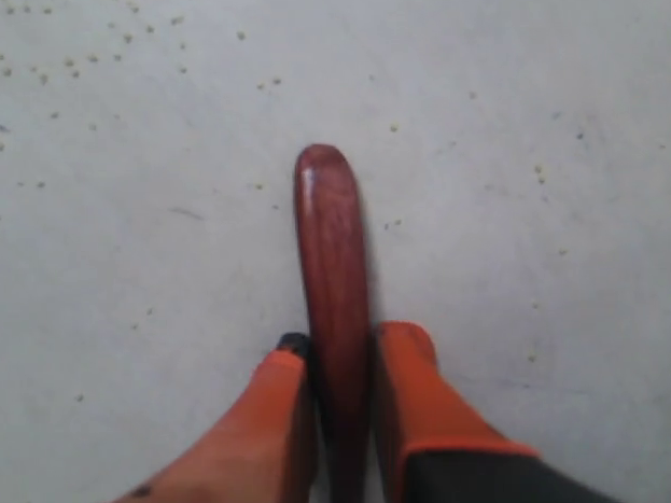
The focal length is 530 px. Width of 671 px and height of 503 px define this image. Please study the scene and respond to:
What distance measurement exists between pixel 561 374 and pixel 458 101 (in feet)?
0.224

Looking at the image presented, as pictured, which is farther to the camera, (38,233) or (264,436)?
(38,233)

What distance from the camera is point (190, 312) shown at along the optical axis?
0.409 ft

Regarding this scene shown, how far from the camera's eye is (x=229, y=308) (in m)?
0.125

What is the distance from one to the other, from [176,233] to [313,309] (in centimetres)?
3.7

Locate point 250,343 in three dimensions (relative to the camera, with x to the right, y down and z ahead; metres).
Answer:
(-0.020, 0.021, 0.126)

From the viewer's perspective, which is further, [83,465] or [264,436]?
[83,465]

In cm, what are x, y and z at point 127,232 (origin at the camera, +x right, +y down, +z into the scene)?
(-4.7, -0.4, 12.1)

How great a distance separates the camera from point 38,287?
0.406ft

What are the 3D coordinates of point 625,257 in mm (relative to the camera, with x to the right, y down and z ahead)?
(66, 1, 123)

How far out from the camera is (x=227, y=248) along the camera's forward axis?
0.400 feet

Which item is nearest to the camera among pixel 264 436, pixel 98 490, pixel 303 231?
pixel 264 436

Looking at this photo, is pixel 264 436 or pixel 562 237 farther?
pixel 562 237

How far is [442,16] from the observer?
114 millimetres

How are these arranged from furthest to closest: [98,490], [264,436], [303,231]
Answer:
[98,490] → [303,231] → [264,436]

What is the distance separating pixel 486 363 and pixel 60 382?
0.100 meters

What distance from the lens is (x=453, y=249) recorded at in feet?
0.401

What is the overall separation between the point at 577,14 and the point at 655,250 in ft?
0.183

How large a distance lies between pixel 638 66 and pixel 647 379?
72mm

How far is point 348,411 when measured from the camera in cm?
11.4

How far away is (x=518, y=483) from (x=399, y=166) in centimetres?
7.2

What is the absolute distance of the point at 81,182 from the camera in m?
0.119

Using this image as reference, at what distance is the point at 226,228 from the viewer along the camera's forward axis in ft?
0.397
